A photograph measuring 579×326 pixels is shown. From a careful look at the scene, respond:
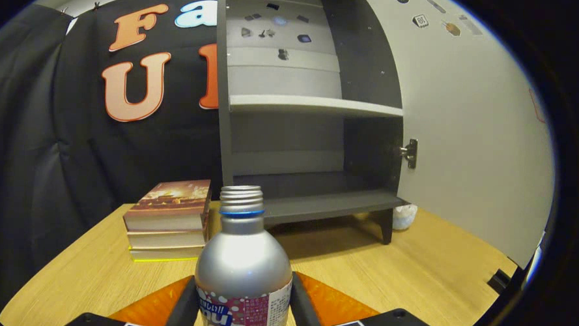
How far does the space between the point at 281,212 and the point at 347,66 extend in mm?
549

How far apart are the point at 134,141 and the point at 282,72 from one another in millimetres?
632

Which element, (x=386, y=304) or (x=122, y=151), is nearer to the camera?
(x=386, y=304)

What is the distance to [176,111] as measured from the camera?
699 mm

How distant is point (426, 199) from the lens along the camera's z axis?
1.089 feet

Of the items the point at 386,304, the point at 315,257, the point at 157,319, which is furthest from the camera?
the point at 315,257

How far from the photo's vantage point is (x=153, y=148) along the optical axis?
2.279ft

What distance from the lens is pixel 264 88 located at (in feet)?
1.969

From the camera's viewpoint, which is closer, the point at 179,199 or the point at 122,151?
the point at 179,199

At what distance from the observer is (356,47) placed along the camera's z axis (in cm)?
51.8

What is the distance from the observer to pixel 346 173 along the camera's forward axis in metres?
0.661

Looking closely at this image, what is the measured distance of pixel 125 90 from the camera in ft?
2.037

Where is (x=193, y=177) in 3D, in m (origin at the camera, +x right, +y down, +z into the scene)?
(-0.373, 0.057, 0.759)

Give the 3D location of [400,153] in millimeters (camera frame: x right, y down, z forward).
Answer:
(235, -28, 398)

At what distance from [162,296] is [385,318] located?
123 mm

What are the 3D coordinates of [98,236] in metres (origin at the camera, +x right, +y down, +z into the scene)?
(-0.535, 0.227, 0.378)

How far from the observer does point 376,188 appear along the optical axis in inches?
19.30

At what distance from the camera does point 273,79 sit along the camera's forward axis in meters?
0.604

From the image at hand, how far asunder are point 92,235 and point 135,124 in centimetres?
51.4

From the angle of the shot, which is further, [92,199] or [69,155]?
[92,199]

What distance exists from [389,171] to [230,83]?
1.663ft

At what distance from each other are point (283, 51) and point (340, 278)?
2.328 ft

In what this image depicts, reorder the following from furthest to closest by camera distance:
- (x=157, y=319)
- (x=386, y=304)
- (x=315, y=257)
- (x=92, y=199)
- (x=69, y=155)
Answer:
(x=92, y=199), (x=69, y=155), (x=315, y=257), (x=386, y=304), (x=157, y=319)
